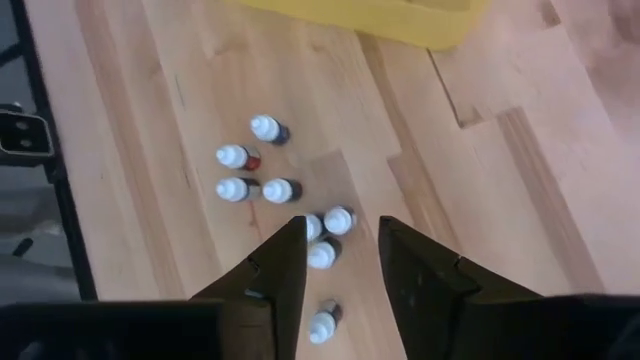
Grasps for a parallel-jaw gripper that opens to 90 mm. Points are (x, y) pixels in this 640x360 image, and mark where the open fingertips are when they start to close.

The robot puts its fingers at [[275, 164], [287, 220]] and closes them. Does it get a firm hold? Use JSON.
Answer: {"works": true}

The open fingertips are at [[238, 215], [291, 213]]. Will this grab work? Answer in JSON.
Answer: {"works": false, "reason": "slips"}

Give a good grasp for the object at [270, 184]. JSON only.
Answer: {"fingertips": [[287, 214], [288, 165]]}

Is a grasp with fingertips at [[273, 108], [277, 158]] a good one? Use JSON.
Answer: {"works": true}

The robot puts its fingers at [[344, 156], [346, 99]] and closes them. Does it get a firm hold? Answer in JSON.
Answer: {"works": false, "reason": "misses"}

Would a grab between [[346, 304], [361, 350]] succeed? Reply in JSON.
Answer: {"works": false, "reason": "slips"}

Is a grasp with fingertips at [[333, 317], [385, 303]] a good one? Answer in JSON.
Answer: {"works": false, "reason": "finger_hits_object"}

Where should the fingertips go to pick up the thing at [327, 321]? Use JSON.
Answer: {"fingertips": [[307, 299], [351, 330]]}

